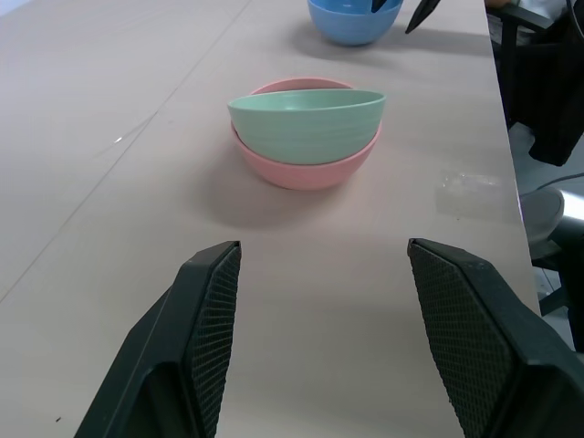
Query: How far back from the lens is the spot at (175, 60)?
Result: approx. 48.0 centimeters
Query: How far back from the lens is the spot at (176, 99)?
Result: approx. 42.3 centimeters
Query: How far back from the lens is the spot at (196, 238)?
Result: approx. 29.5 centimeters
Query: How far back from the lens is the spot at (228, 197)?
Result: approx. 32.2 centimeters
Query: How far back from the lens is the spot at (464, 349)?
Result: approx. 7.0 centimeters
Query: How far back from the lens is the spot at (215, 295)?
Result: approx. 7.4 centimeters
